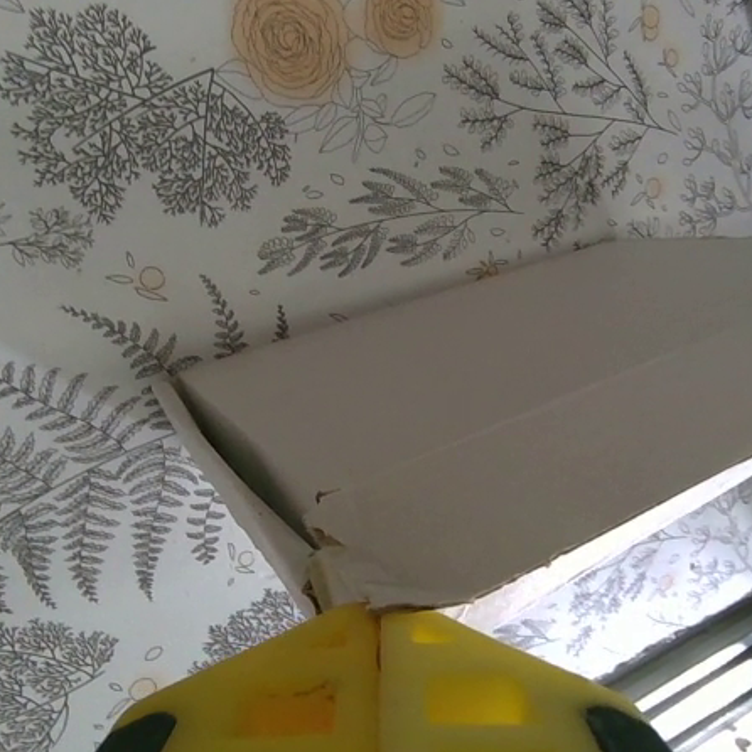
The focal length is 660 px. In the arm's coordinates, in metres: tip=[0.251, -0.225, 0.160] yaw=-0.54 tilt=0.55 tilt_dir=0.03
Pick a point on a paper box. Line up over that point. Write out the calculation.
Paper box: pixel (454, 449)
Where the gripper would land: (319, 574)
Offset right in the picture ≈ 0.028 m
Offset up in the picture ≈ 0.019 m
Picture right, in the arm's axes = (cos(yaw), sin(yaw)) = (cos(-0.54), sin(-0.54)) = (0.858, -0.514)
Picture up, in the arm's axes = (-sin(yaw), cos(yaw)) = (0.514, 0.858)
Move = offset right × picture right + offset up × picture up = 0.028 × (0.858, -0.514) + 0.019 × (0.514, 0.858) = (0.034, 0.002) m
Target = tip + move = (0.251, -0.225) + (0.034, 0.002) = (0.285, -0.223) m
Distance to move = √(0.034² + 0.002²) = 0.034 m
Lined up already (within 0.02 m)? 0.034 ≥ 0.02, so no
